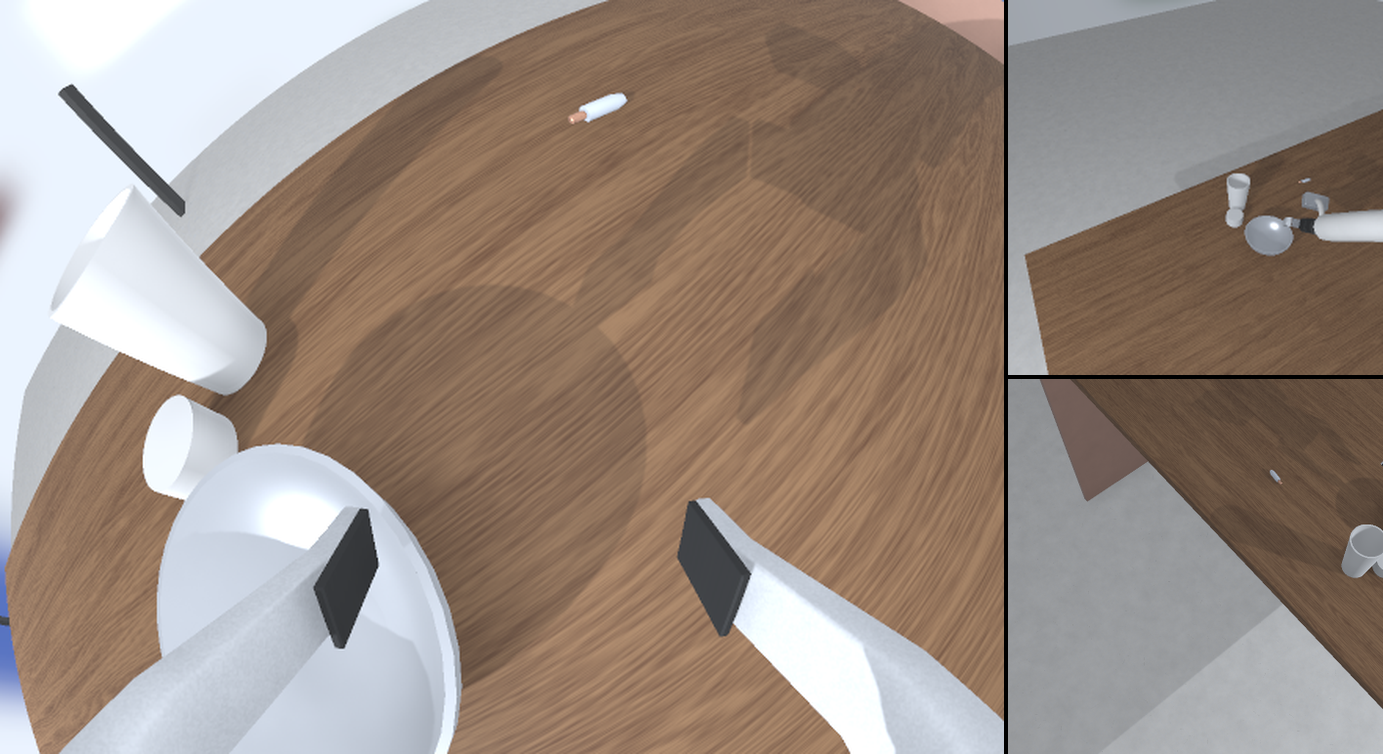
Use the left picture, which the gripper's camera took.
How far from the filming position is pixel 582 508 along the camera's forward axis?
0.440 feet

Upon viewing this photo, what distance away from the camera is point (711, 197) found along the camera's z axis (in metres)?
0.172

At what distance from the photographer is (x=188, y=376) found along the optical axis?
0.174 m

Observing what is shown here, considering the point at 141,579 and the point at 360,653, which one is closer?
the point at 360,653

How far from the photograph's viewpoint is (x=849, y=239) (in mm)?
143

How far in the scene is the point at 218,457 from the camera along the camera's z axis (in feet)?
0.561

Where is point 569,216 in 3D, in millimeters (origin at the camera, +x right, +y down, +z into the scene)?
(32, -75, 187)

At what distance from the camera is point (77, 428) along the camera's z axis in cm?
26.2

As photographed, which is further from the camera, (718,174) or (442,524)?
(718,174)

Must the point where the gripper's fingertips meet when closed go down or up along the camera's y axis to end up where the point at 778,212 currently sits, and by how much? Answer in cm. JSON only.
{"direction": "up", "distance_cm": 11.7}

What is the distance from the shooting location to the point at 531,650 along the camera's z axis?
0.387 ft

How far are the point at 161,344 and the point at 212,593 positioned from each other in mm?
112

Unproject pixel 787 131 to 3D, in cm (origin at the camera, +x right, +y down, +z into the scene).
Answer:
(16.8, -14.5, 17.9)

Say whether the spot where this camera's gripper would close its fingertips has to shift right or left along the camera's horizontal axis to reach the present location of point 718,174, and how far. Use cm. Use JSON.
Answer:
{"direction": "right", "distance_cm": 10.3}

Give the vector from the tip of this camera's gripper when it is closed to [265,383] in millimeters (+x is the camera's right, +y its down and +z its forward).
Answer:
(-131, -36, 99)

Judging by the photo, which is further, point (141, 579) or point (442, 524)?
point (141, 579)

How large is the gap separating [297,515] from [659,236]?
0.191 m

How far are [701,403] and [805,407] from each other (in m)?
0.041

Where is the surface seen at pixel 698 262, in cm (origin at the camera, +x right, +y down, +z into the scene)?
(8.3, -4.8, 15.9)

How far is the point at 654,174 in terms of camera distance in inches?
7.32

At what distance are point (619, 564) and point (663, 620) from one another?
2.5cm

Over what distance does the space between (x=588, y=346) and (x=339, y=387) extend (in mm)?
110

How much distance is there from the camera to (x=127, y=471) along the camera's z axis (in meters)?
0.210

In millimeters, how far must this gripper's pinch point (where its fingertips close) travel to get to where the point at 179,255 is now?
186
